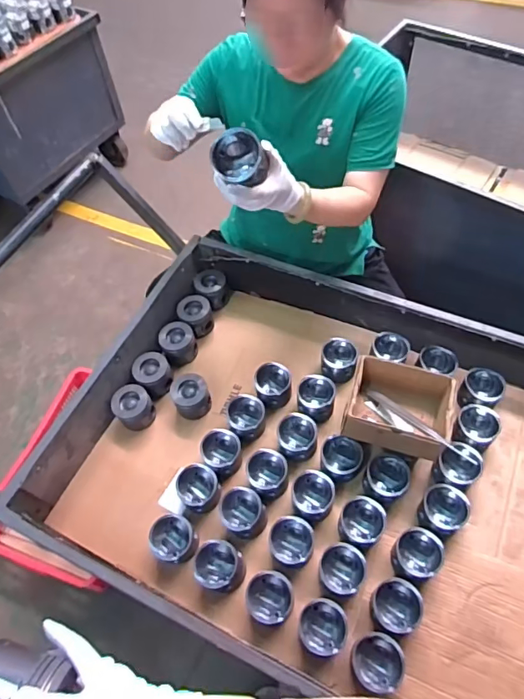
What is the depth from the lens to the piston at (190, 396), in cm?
113.0
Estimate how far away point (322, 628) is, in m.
0.818
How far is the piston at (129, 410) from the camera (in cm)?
112.7
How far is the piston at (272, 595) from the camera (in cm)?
87.9
